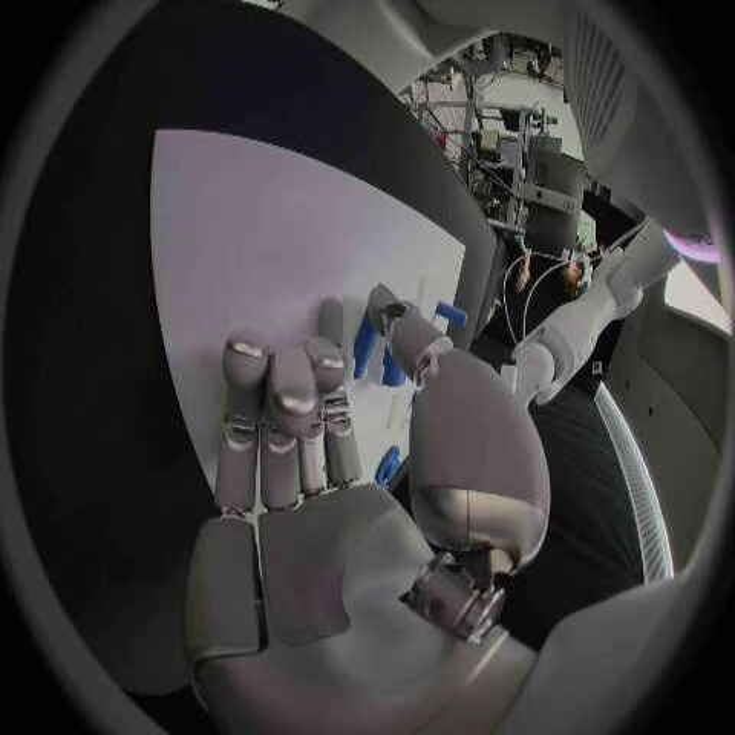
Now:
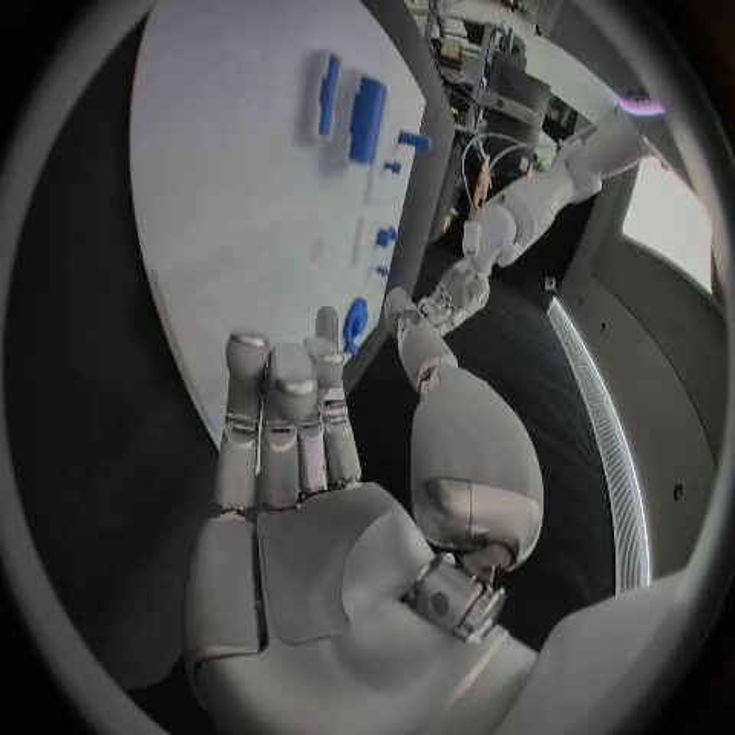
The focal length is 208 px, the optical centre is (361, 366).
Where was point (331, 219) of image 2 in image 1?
[365, 413]
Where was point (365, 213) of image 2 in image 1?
[399, 391]
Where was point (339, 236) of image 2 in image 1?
[373, 419]
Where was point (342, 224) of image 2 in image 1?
[376, 410]
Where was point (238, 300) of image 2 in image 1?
hidden
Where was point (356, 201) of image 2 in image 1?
[390, 386]
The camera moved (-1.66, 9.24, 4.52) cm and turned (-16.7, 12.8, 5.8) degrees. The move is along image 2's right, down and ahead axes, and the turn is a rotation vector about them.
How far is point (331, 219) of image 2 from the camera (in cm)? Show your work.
In image 1: (365, 413)
Lens distortion: too large to triangulate
Depth: about 18.4 cm
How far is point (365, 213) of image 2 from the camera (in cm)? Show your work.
In image 1: (399, 391)
Lens distortion: too large to triangulate
Depth: about 23.3 cm
